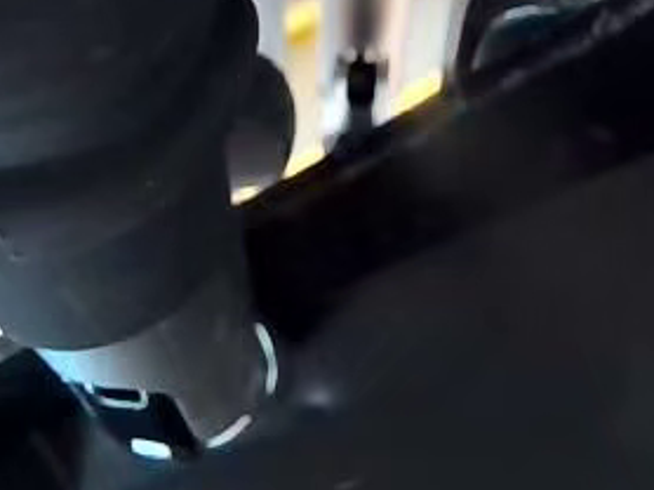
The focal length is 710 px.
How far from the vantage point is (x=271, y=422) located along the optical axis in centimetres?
10.9

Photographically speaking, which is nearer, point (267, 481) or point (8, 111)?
point (8, 111)

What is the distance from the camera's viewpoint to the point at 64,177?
0.189 feet

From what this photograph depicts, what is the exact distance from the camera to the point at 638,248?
0.312 ft

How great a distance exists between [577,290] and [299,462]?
0.047 meters

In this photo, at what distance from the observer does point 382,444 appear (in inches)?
4.27

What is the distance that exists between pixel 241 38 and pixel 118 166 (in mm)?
19

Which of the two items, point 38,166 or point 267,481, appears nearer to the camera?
point 38,166

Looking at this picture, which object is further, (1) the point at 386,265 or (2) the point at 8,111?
(1) the point at 386,265

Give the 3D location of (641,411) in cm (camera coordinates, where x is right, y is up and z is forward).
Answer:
(4.3, -2.2, 10.5)

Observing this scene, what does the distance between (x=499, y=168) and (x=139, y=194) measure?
1.92 inches

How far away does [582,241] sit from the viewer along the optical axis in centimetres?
9.5

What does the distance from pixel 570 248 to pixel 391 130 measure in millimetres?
28

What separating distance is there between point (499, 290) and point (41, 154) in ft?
0.210

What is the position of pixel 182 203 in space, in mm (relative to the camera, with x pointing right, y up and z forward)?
(-13, 4, 65)

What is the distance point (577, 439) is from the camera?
0.107 m

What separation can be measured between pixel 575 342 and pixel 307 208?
0.041m

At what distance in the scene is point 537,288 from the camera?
0.321 feet

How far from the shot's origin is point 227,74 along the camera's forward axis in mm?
66

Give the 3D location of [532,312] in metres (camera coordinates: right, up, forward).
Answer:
(0.027, -0.009, 0.100)

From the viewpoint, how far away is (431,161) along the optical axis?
9.1 cm
